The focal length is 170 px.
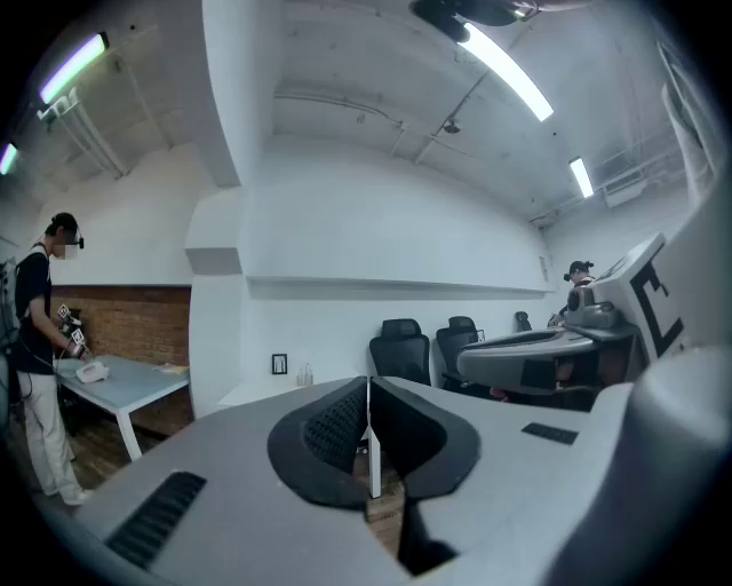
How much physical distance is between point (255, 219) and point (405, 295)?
4.723ft

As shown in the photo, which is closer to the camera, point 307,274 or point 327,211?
point 307,274

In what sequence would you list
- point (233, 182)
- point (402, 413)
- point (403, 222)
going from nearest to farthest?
point (402, 413), point (233, 182), point (403, 222)

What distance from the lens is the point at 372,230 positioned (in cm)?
144.9

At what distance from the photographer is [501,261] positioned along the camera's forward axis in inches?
80.83

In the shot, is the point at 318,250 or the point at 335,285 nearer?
the point at 318,250

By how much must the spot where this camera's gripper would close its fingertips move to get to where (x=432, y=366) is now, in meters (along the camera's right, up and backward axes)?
(0.629, -0.673, -1.435)

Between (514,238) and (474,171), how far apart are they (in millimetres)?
1363

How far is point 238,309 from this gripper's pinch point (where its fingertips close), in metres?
1.227

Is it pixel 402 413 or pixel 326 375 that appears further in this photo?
pixel 326 375

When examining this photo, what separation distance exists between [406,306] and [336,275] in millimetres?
726

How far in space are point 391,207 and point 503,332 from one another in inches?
87.43

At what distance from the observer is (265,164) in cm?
123.6

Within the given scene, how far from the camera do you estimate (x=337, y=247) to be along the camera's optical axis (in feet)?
4.320

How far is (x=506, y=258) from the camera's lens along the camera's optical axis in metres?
2.123

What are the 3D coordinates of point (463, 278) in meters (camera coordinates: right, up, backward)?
(1.029, 0.144, -1.703)

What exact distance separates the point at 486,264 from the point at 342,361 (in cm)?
199.8

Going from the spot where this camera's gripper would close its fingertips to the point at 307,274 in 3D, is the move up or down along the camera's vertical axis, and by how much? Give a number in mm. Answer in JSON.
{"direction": "up", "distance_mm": 184}

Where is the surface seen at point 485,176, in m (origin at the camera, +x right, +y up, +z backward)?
(1.728, 1.689, -1.959)

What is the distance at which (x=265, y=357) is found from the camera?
1.136 metres

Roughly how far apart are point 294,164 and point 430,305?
190.8 cm

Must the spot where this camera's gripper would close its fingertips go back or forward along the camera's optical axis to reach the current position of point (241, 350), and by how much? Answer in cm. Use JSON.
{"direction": "forward", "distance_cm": 84.8}

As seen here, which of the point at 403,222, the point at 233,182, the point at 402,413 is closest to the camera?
the point at 402,413

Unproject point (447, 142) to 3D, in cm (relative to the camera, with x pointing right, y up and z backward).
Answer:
(94.7, 176.3, -154.6)

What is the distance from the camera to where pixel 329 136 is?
4.934 feet

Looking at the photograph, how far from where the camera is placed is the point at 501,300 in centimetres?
213.3

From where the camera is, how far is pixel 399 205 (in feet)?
5.293
